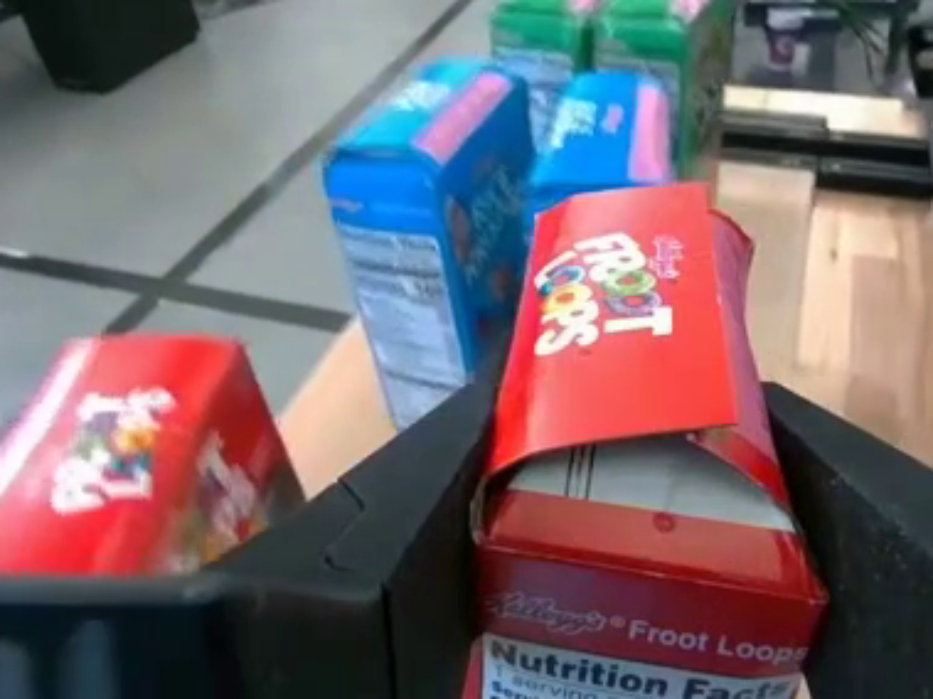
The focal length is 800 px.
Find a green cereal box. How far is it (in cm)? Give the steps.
Pixel: (540, 28)
Edge pixels: (496, 15), (591, 62)
Span in the image = sqrt((591 - 496)**2 + (62 - 15)**2) = 106 px
True span ~ 4.4 cm
Depth = focal length * true span / span in the image = 800 * 4.4 / 106 = 33.2 cm
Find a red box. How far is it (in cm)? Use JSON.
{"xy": [136, 476], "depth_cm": 14.8}
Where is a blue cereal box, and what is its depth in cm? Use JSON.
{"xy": [424, 168], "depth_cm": 23.2}
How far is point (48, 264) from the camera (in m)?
2.171
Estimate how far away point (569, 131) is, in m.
0.237
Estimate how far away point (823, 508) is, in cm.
8.0
